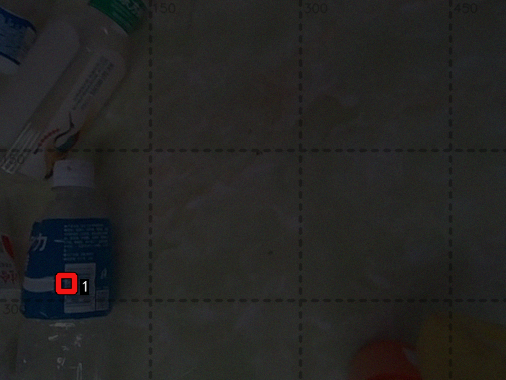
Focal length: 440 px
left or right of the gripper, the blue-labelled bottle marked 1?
Left

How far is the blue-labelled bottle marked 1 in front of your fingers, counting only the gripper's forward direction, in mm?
163 mm

